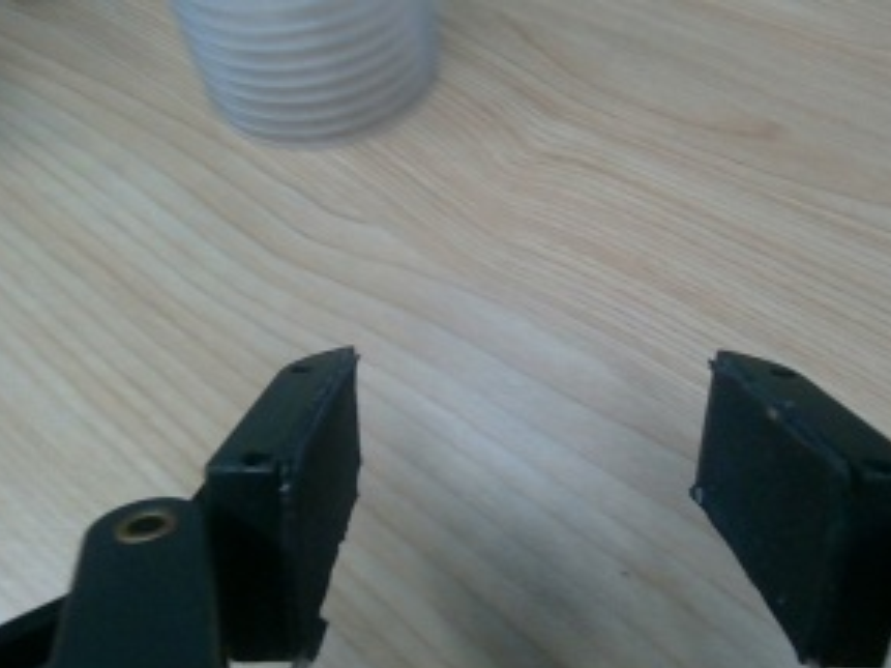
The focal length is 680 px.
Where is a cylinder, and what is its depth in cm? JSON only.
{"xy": [308, 60], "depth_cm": 16.6}
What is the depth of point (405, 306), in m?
0.158
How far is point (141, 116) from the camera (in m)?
0.202
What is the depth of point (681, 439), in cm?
13.6
